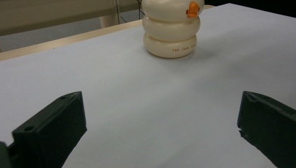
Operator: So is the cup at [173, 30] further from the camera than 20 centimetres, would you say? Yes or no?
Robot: Yes.
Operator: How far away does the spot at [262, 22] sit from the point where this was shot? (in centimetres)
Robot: It's roughly 44.5 centimetres from the lens.
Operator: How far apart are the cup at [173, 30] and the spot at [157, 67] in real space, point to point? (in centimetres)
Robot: About 6.7 centimetres, straight-line.
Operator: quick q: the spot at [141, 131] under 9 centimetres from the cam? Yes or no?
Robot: No.
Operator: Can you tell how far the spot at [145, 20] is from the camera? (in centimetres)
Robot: It's about 28.0 centimetres away.
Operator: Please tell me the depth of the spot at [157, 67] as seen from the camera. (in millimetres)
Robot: Looks like 282 millimetres.
